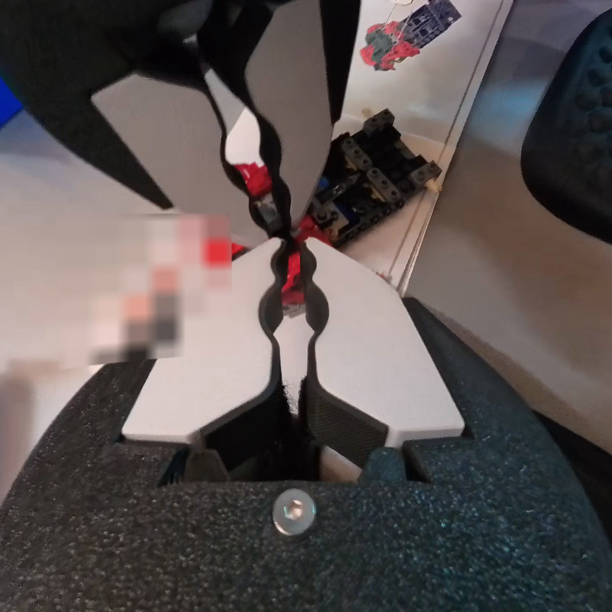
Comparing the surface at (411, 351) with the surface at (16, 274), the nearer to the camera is the surface at (411, 351).
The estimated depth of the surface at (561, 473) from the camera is 2.5 inches.
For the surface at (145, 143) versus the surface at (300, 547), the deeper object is the surface at (145, 143).
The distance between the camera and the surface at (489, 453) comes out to 2.5 inches.
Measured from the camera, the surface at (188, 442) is 2.6 inches away.
